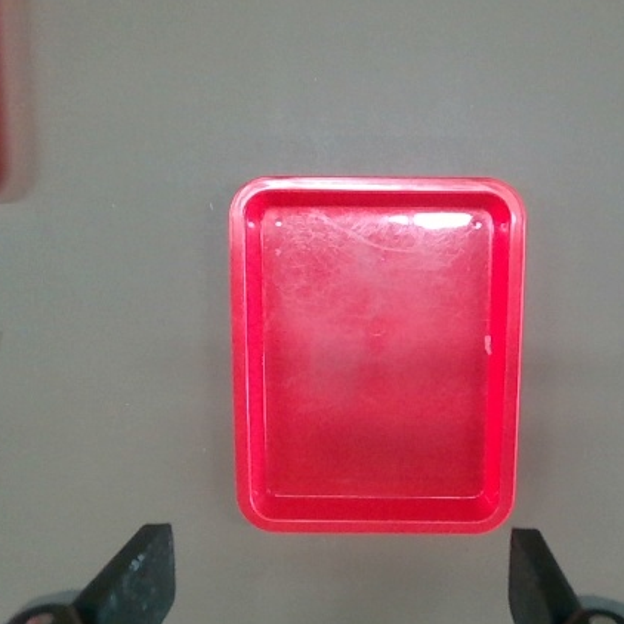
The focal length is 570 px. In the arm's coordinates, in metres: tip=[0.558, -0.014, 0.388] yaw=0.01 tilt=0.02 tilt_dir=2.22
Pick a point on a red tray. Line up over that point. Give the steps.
Red tray: pixel (373, 352)
Where the gripper would land: (374, 352)
Error right in the picture ≈ -0.001 m
Error up in the picture ≈ 0.000 m
Picture right, in the arm's axes = (cos(yaw), sin(yaw)) = (cos(0.01), sin(0.01)) = (1.000, 0.010)
Picture up, in the arm's axes = (-sin(yaw), cos(yaw)) = (-0.010, 1.000)
Move = error right × picture right + error up × picture up = -0.001 × (1.000, 0.010) + 0.000 × (-0.010, 1.000) = (-0.001, 0.000) m
Target = tip + move = (0.558, -0.014) + (-0.001, 0.000) = (0.557, -0.014) m
Distance to move = √((-0.001)² + 0.000²) = 0.001 m
Lined up before moving (within 0.02 m)? 0.001 < 0.02, so yes
